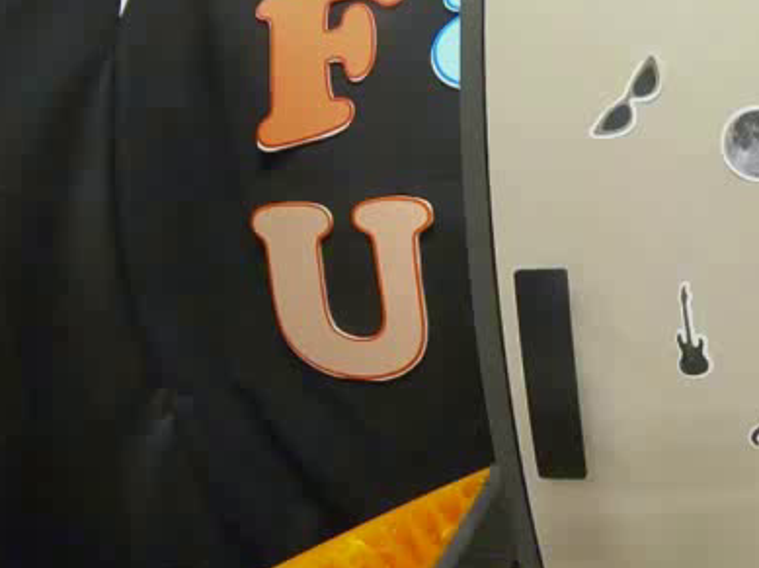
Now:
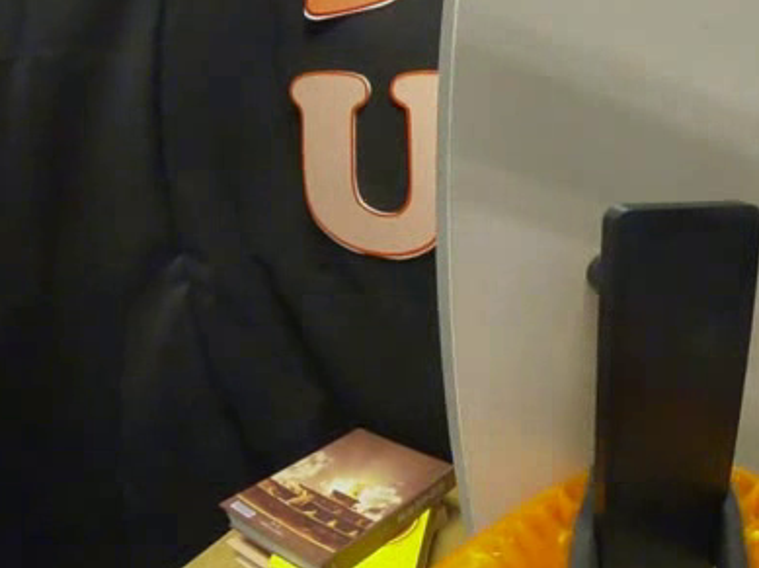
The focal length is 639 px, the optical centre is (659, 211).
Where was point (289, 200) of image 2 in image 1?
[264, 330]
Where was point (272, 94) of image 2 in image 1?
[234, 227]
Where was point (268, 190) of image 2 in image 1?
[241, 321]
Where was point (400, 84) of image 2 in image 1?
[363, 212]
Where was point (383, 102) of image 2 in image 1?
[347, 230]
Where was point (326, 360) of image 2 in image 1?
[319, 480]
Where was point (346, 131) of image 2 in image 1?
[312, 261]
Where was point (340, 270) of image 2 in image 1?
[323, 395]
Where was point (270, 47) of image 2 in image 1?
[227, 179]
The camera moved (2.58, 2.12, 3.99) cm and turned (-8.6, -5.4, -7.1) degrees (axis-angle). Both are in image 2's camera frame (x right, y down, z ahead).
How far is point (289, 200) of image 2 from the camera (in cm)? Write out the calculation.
Match in image 1: (264, 330)
Lens distortion: too large to triangulate
Depth by eye ≈ 80.4 cm
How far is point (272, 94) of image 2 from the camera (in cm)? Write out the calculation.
Match in image 1: (234, 227)
Lens distortion: too large to triangulate
Depth by eye ≈ 78.8 cm
